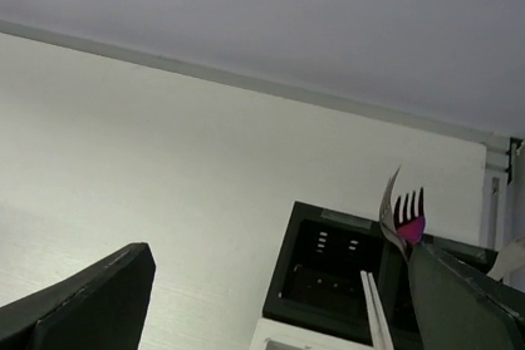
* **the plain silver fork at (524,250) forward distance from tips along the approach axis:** 13.4 cm
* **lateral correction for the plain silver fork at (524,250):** right by 19.2 cm
